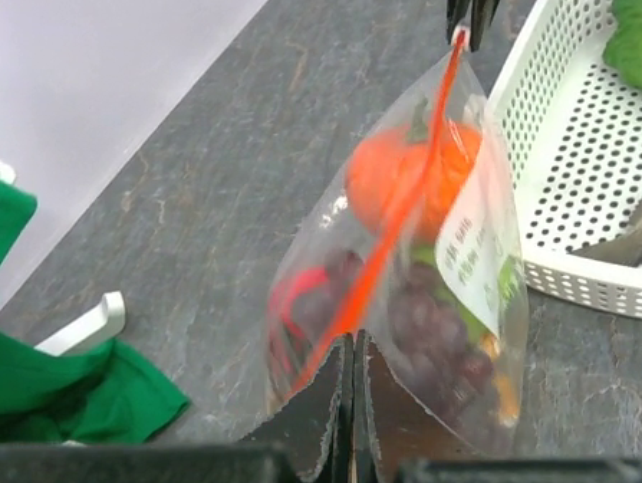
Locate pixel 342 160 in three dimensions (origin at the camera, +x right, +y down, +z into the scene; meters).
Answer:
(0.023, -0.081, 0.577)

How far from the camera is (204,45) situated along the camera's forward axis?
804mm

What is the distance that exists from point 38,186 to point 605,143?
0.595 meters

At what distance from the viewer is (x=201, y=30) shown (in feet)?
2.610

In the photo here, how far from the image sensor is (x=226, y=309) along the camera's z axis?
0.513 metres

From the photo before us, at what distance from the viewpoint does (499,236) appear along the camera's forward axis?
0.284m

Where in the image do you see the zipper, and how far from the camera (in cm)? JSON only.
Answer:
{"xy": [389, 239], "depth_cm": 23.9}

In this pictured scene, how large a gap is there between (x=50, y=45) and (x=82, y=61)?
37 millimetres

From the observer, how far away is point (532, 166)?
466 millimetres

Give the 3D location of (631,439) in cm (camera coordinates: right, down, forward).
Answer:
(18.9, 12.0, 32.2)

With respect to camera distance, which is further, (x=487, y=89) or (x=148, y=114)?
(x=148, y=114)

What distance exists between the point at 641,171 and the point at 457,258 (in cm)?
26.0

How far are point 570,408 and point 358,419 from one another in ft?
1.011

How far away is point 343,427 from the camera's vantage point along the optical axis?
0.090 m

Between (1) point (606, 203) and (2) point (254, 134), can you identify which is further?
(2) point (254, 134)

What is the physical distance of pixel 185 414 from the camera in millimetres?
460

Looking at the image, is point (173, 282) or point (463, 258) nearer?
point (463, 258)

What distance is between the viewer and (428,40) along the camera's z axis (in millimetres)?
648
